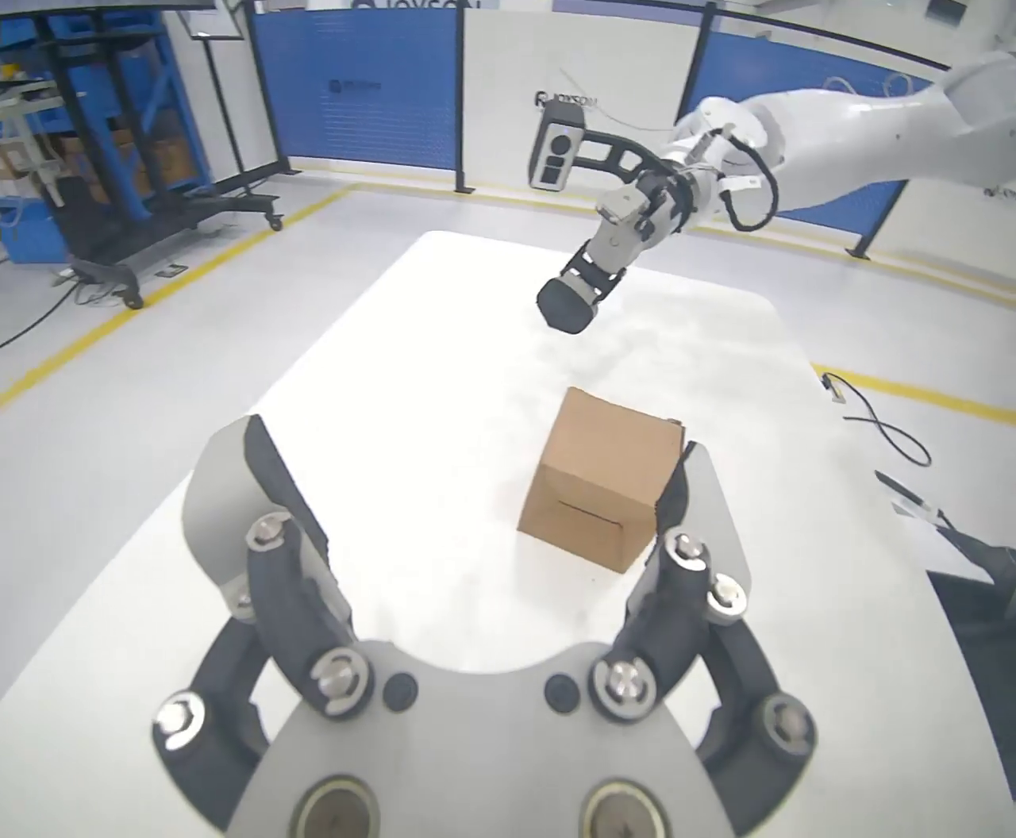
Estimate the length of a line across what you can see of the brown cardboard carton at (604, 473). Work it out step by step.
Real span ≈ 10.7 cm
Edges: (576, 554), (628, 408)
Span in pixels = √((628 - 576)² + (554 - 408)²) = 155 px
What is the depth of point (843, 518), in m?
0.31
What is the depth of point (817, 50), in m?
1.82
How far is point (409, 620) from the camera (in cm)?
22.8
